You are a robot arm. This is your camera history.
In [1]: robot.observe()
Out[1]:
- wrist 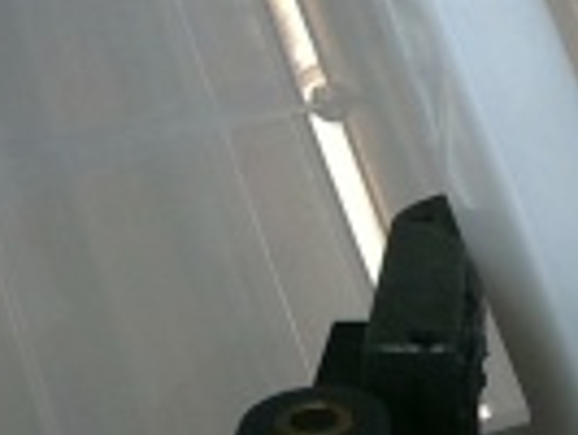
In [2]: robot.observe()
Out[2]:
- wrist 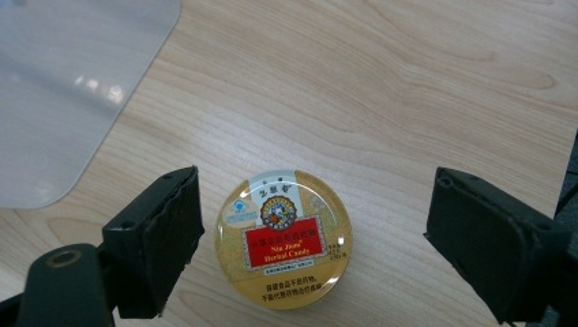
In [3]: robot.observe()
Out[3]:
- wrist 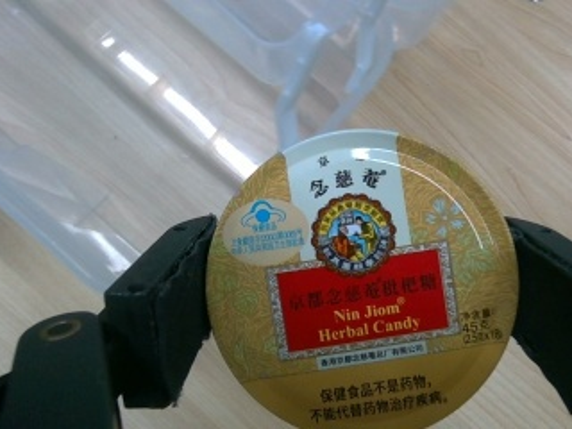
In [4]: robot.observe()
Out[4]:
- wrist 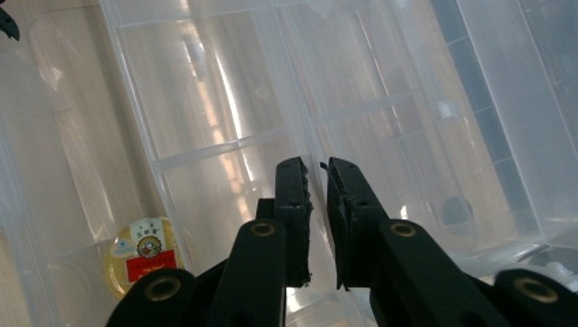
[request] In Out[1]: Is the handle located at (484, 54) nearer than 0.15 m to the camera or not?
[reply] Yes
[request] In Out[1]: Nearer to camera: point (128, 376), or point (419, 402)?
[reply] Point (419, 402)
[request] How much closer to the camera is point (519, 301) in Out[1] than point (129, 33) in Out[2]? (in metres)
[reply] 0.113 m
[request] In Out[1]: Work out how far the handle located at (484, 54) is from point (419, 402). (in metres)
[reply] About 0.036 m
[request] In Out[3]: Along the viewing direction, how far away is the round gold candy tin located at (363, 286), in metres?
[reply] About 0.076 m
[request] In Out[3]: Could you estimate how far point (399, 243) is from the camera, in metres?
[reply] About 0.075 m
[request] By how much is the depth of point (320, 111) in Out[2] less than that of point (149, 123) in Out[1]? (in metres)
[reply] 0.167 m
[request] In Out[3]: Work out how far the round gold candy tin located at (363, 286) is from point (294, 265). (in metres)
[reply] About 0.014 m
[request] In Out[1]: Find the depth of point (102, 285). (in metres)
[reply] About 0.345 m
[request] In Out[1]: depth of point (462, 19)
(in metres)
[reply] About 0.094 m
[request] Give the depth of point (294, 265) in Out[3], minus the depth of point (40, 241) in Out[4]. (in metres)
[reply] -0.148 m
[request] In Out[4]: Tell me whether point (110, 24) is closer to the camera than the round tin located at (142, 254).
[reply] No
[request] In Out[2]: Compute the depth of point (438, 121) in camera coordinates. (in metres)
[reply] About 0.190 m
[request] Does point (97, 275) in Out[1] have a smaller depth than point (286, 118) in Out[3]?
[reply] No
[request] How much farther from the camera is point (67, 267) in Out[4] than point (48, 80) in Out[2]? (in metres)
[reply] 0.040 m
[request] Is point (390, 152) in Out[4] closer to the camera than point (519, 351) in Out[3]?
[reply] No
